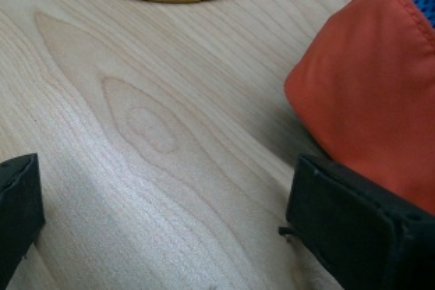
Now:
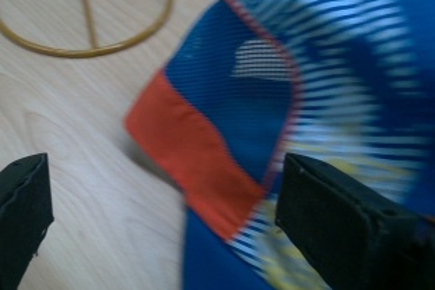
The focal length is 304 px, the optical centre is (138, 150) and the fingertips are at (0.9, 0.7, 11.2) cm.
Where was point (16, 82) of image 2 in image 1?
[84, 34]
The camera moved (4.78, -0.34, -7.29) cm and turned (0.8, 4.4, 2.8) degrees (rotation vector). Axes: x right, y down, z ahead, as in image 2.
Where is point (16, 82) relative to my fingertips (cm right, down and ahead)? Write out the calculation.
In image 1: (84, 34)
Lens distortion: small
Without the rotation = (84, 34) rotated by (-0.8, -4.4, -2.8) degrees = (54, 40)
Parallax in y = 40 − 82 = -42 px
Pixels from centre = 40 − 150 = -110 px
Depth = (focal length × move down − pixels from centre × move ahead) ÷ parallax = (304 × (-0.34) − (-110) × (-7.29)) ÷ (-42) = (-103.36 − 801.9) ÷ (-42) = -905.26 ÷ (-42) = 21.6 cm
Right of the camera = (x − centre x) × depth ÷ focal length = (16 − 138) × 21.6 ÷ 304 = -8.7 cm
Down from the camera = (y − centre y) × depth ÷ focal length = (82 − 150) × 21.6 ÷ 304 = -4.8 cm
Offset = (right, down, depth) − fingertips = (-8.7, -4.8, 21.6) − (0.9, 0.7, 11.2) = (-9.6, -5.5, 10.4) cm
Between the fingers? no
